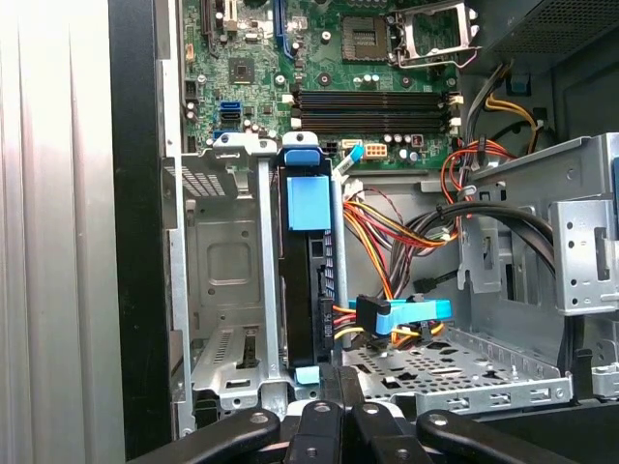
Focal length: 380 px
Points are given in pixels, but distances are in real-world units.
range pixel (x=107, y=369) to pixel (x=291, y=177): 25.2 centimetres
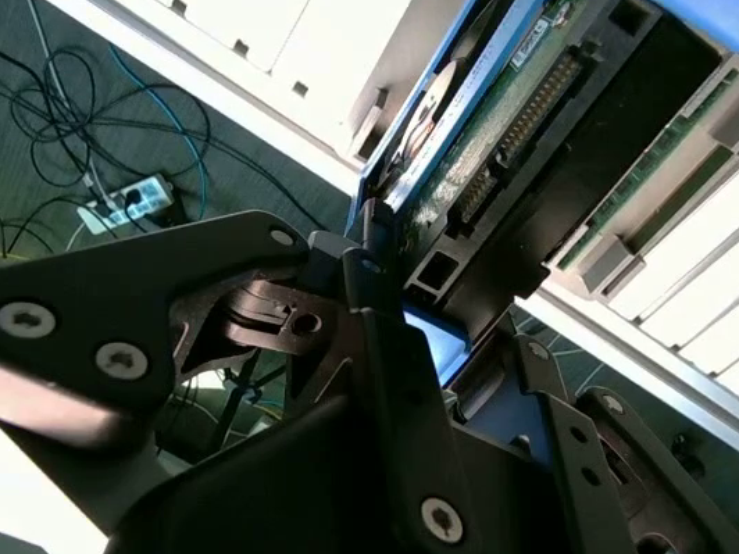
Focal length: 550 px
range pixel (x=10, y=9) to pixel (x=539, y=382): 138.1 centimetres
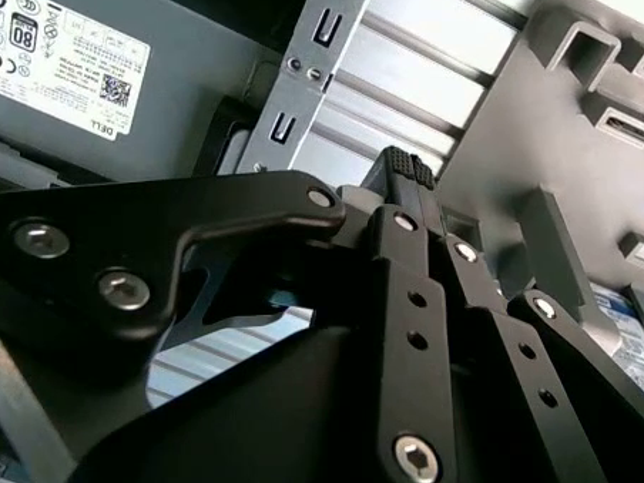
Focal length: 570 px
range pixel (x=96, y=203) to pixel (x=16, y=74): 15.7 centimetres
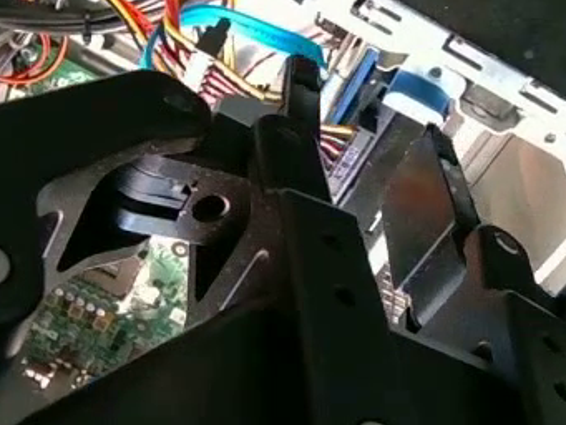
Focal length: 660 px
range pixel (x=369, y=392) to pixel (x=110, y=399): 2.7 centimetres
